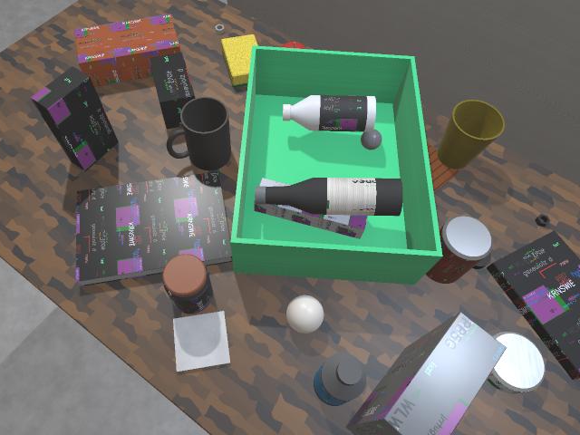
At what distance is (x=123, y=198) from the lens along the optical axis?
73.7cm

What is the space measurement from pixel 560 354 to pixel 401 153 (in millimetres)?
413

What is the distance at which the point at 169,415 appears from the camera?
1298 mm

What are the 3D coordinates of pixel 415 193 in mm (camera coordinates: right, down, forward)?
(208, -40, 732)

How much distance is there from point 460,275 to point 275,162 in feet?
1.232

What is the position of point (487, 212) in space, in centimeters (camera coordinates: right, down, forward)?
(35.7, -0.9, 80.5)

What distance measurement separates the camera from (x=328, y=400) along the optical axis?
0.594 metres

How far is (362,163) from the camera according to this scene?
0.833 metres

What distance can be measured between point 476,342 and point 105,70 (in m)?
0.807

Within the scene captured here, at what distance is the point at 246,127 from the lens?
2.315 feet

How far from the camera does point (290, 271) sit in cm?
69.8

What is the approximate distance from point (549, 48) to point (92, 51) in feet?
3.324

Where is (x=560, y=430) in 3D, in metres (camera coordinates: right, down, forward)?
(0.386, 0.305, 0.640)

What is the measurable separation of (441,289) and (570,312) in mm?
193

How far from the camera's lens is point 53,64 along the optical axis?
900mm

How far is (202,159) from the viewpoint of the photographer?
2.540 ft

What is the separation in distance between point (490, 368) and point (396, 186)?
11.68 inches

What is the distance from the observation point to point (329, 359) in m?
0.574
